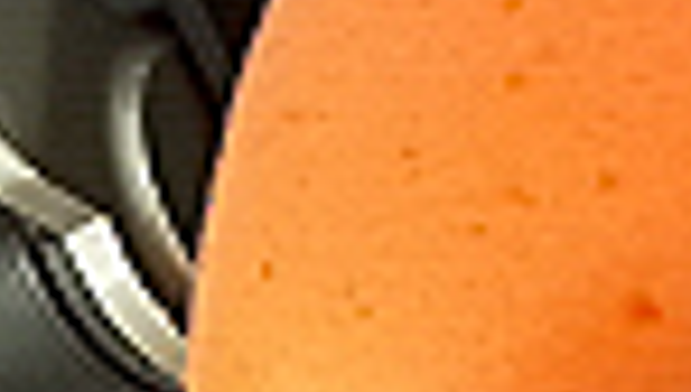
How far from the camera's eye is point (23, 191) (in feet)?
0.660

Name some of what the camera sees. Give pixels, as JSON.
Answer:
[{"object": "sponge", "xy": [611, 228]}]

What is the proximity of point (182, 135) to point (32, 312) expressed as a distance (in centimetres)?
6.5

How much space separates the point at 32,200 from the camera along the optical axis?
204mm

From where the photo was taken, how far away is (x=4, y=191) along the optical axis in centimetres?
20.0

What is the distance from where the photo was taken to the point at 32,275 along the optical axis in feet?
0.743

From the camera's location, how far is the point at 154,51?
0.788 ft

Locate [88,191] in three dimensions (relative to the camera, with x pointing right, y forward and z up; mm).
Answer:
(-64, 210, 1)

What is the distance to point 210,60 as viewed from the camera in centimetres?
25.3

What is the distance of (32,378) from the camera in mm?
243

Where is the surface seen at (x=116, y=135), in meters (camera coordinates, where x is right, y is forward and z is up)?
(-0.060, 0.222, 0.016)

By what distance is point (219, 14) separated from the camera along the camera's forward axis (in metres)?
0.254
